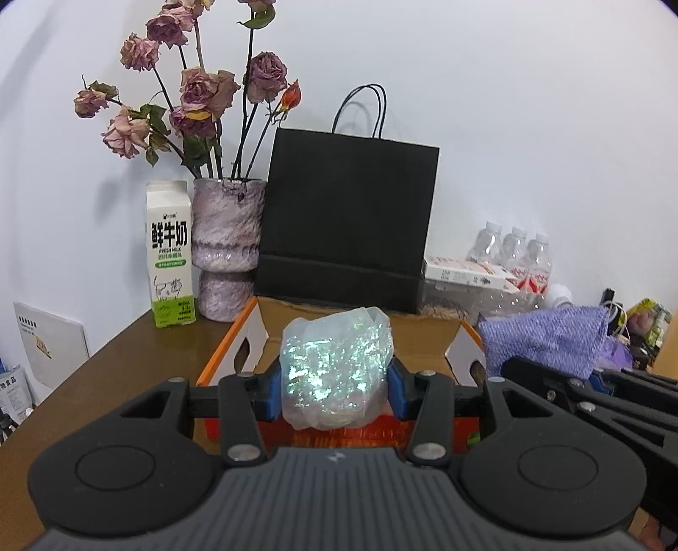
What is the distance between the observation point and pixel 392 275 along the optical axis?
0.485 m

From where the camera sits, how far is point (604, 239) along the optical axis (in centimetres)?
56.1

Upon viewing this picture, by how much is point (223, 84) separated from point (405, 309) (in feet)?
1.401

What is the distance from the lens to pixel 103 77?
0.477 meters

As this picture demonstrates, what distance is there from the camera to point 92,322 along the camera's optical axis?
667 millimetres

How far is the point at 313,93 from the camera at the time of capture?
0.509 m

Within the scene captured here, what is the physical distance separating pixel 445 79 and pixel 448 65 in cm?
3.2

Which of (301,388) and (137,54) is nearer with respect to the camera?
(301,388)

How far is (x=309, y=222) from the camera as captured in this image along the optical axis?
473 mm

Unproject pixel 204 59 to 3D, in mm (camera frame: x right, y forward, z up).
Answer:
(-269, 480, 451)

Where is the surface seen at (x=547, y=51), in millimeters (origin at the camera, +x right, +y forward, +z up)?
(467, 440, 513)

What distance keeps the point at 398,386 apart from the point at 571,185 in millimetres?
698

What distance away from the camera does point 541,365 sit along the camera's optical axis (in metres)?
0.135

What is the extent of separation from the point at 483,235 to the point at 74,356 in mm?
1140

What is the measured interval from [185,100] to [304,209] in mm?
239

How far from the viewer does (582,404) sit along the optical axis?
99mm

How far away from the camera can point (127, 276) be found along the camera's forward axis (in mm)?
624

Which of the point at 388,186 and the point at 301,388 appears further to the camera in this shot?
the point at 388,186

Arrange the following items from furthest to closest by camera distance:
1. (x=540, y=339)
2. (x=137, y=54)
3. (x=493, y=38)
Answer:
(x=493, y=38) → (x=137, y=54) → (x=540, y=339)

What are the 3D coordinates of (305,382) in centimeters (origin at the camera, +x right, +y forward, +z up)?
(-1.3, 12.2, -4.0)

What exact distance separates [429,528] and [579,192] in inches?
30.14

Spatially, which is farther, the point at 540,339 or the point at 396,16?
the point at 396,16

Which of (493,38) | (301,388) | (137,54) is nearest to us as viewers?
(301,388)
